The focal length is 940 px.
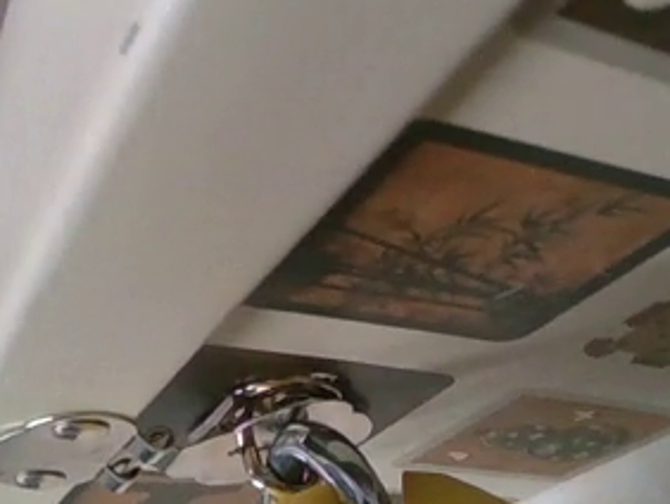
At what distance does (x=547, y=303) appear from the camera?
8.6cm

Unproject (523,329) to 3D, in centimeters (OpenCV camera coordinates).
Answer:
(1.8, 0.7, 9.1)

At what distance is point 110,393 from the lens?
3.61 inches

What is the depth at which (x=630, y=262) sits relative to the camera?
0.080 m

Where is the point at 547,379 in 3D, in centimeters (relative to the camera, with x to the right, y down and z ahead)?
(2.3, 1.4, 10.2)

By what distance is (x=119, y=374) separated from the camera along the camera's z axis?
8.8 cm

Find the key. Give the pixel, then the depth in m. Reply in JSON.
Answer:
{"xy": [321, 462], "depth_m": 0.093}

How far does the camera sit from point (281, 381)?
0.096 meters

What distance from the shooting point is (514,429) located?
117 millimetres

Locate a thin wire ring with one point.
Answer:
(250, 450)

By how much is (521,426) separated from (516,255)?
44 mm

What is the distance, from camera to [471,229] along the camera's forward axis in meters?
0.074

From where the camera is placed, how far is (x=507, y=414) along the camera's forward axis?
0.112 m
